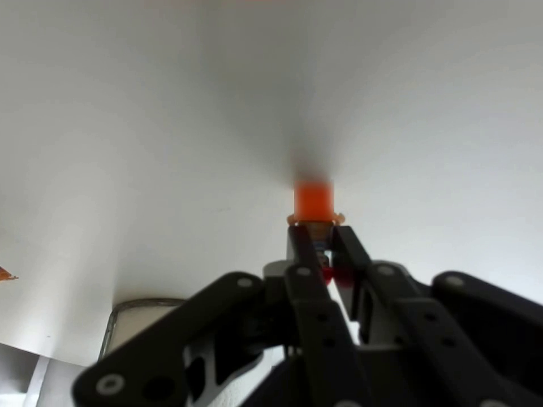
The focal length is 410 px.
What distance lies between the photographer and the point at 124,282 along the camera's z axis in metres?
0.313

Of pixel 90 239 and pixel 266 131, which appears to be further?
pixel 90 239

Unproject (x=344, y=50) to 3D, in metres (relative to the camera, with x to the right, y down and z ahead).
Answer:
(0.023, -0.048, 0.132)

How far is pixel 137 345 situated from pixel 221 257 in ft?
0.578

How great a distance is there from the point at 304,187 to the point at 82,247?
15.7 centimetres

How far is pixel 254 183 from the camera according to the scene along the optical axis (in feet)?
0.644

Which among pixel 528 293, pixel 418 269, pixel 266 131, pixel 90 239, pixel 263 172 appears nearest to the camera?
pixel 266 131

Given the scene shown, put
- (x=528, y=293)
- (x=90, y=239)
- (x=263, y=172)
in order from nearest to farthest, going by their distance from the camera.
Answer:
(x=263, y=172) → (x=90, y=239) → (x=528, y=293)

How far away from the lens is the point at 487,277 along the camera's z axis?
0.924 feet

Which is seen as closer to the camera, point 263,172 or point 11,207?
point 263,172

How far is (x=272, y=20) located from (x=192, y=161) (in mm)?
78

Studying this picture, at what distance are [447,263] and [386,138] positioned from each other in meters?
0.133

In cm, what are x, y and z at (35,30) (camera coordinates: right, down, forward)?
(-7.4, -5.5, 12.7)

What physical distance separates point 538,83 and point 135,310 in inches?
11.88

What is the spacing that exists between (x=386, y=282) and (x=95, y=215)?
0.169 metres

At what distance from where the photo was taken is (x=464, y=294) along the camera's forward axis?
0.381 ft

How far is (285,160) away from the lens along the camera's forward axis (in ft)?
0.592

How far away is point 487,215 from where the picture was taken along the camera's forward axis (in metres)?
0.215

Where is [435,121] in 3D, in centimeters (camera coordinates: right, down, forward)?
(6.0, -3.0, 15.8)

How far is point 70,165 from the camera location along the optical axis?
7.41 inches

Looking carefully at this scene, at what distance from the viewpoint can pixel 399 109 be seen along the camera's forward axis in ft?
0.504

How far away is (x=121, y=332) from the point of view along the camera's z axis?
323 millimetres

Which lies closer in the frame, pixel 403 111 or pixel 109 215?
pixel 403 111
